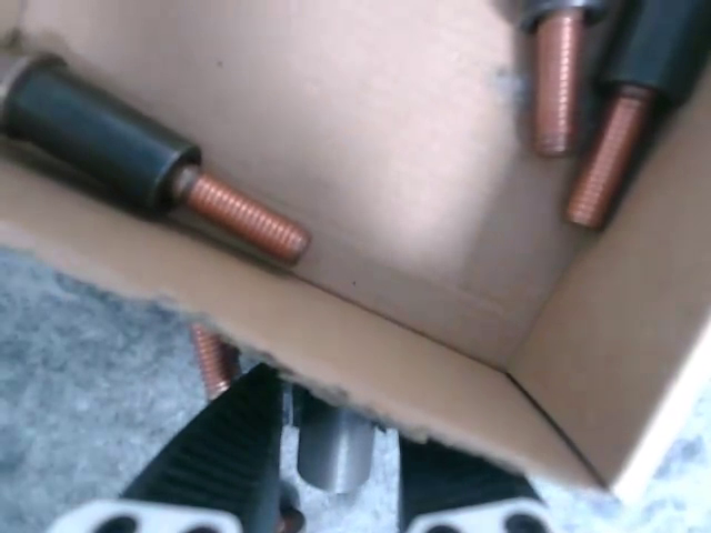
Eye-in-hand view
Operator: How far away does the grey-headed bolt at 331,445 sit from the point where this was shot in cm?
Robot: Approx. 13.1 cm
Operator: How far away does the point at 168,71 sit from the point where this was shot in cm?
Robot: Approx. 13.1 cm
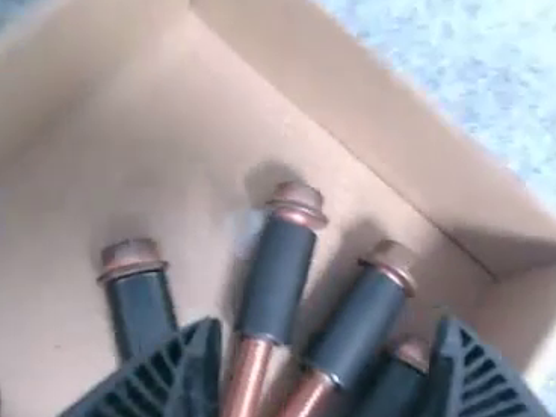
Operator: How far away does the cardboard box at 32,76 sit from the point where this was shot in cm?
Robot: Approx. 18.7 cm
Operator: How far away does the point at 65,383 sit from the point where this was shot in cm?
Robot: Approx. 20.1 cm
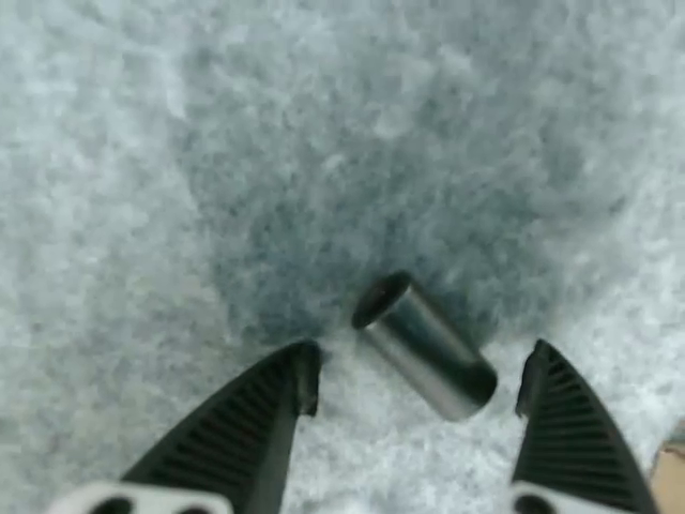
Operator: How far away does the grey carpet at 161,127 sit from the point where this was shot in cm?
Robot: Approx. 10.0 cm
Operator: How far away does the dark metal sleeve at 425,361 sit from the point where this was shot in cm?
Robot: Approx. 11.0 cm
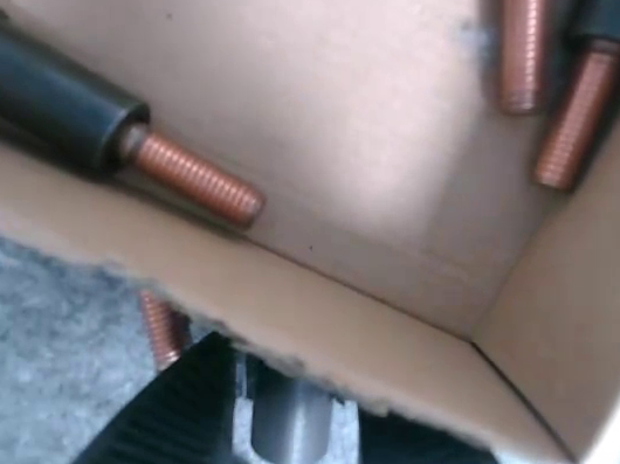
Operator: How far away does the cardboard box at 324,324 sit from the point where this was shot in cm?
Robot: Approx. 10.0 cm
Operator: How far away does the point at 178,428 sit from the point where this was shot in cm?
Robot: Approx. 9.1 cm
